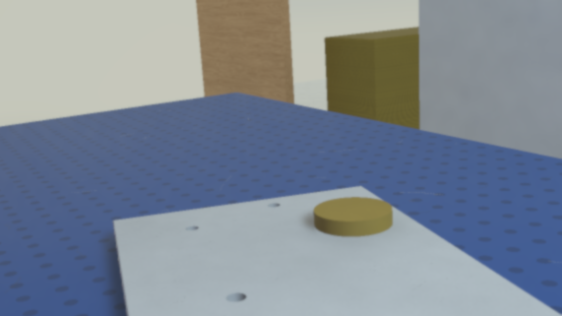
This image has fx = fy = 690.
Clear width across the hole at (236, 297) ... 0.7 cm
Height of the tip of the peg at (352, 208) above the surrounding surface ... 0.7 cm
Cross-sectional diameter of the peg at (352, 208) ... 3.4 cm
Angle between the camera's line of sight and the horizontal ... 14 deg
